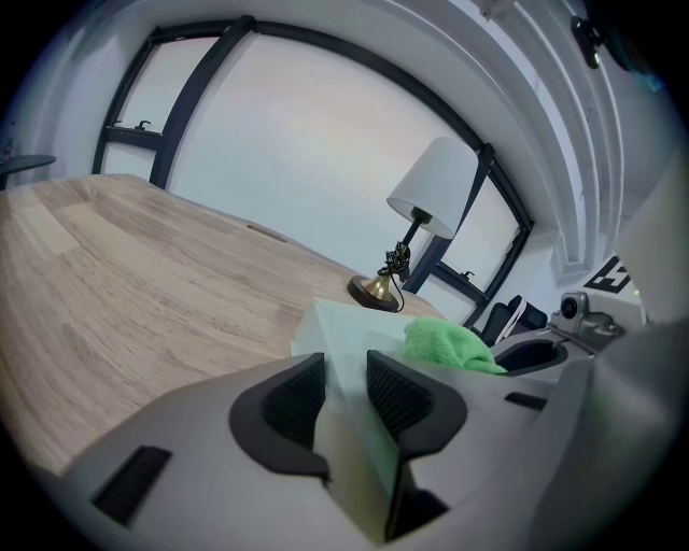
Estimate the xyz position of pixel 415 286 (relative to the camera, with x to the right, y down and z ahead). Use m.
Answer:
(0.438, 0.070, 0.954)

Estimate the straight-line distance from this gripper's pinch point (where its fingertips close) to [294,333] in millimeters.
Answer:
94

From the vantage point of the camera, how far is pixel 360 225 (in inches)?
32.89

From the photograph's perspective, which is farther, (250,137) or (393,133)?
(393,133)

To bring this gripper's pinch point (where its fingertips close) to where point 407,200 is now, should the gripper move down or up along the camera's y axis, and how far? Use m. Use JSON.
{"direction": "up", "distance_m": 0.181}

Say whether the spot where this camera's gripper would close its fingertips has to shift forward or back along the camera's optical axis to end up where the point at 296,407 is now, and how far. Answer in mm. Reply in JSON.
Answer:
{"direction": "back", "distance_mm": 38}

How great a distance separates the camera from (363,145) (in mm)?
671

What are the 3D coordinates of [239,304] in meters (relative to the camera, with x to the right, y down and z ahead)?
(-0.121, 0.033, 0.168)

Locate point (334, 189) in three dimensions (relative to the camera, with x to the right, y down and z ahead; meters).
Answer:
(-0.048, -0.423, 0.746)

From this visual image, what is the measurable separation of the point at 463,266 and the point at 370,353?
4.062 feet

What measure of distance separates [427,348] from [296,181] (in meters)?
0.845

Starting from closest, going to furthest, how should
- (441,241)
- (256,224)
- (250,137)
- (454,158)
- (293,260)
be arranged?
1. (454,158)
2. (293,260)
3. (256,224)
4. (250,137)
5. (441,241)

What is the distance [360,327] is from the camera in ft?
0.476

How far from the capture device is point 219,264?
206mm

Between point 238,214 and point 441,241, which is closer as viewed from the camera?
point 238,214

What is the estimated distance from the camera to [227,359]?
0.108 metres

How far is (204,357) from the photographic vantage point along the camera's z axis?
97 millimetres

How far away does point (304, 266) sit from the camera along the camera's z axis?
35.5 cm

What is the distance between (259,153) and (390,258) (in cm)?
80.1

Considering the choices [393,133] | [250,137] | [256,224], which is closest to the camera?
[256,224]

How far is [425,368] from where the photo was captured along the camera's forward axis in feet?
0.260

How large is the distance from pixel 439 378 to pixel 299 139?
36.68 inches

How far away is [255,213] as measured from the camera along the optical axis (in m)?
0.739

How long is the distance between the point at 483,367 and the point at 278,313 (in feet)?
0.672

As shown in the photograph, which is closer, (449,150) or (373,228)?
(449,150)

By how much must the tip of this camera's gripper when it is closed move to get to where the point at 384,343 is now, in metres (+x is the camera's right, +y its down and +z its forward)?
(0.030, 0.010, 0.031)

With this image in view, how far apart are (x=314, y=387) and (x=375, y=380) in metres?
0.040
